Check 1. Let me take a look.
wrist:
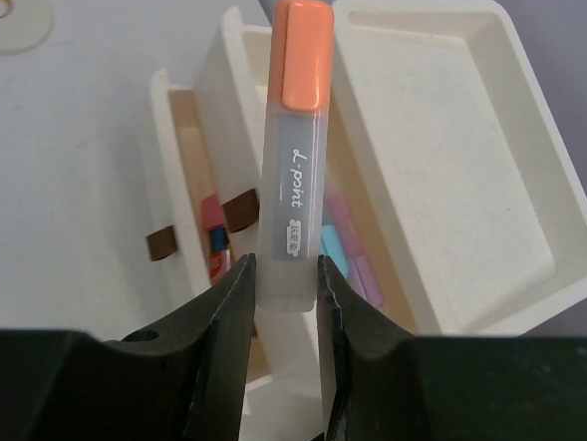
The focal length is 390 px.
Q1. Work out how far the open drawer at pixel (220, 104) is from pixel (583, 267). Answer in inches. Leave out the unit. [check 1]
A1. 13.0

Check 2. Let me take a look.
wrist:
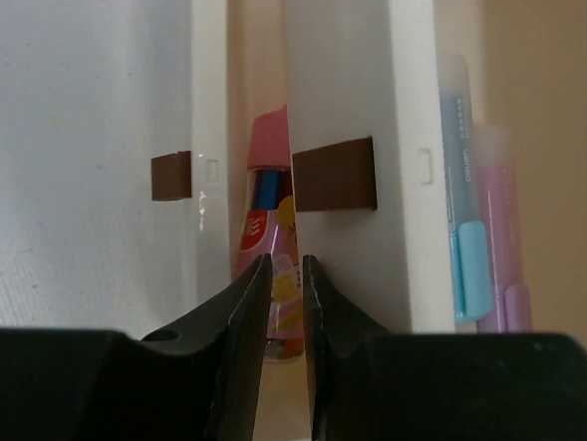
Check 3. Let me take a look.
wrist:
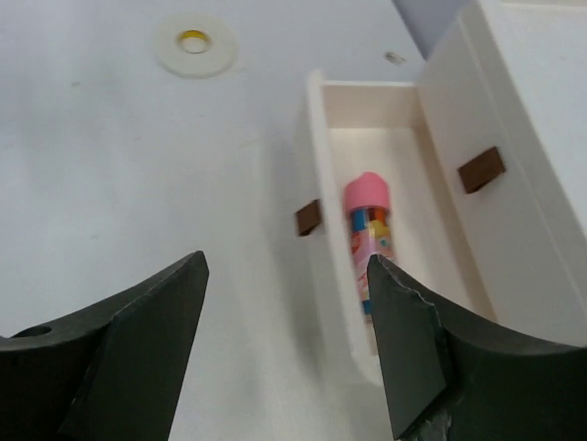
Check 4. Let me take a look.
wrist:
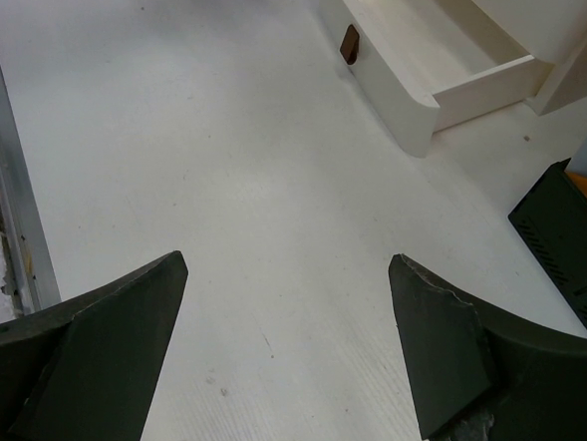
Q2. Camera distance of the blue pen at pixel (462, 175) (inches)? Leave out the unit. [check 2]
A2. 6.6

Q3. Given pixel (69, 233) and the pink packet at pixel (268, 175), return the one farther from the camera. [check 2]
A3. pixel (69, 233)

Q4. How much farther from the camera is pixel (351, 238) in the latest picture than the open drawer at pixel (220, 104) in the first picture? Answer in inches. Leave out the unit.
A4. 3.6

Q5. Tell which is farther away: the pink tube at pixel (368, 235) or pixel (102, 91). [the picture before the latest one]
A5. pixel (102, 91)

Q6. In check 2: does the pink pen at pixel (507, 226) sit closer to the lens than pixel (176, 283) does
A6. Yes

